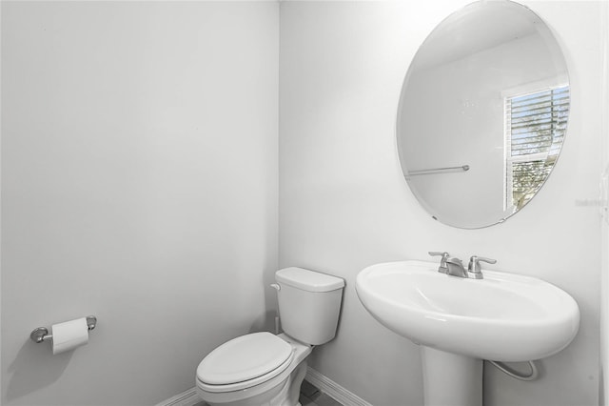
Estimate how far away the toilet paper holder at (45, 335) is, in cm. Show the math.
Endpoints: (29, 337), (96, 320)
Real size ~ 26.3 cm
Size in pixels = sqrt((96 - 29)**2 + (337 - 320)**2) = 69 px
Focal length ~ 270 px
Distance = focal length * real size / size in pixels = 270 * 26.3 / 69 = 102.9 cm
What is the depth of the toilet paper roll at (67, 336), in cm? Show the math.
Endpoints: (52, 340), (88, 331)
Real size ~ 14.7 cm
Size in pixels = sqrt((88 - 52)**2 + (340 - 331)**2) = 37 px
Distance = focal length * real size / size in pixels = 270 * 14.7 / 37 = 107.3 cm
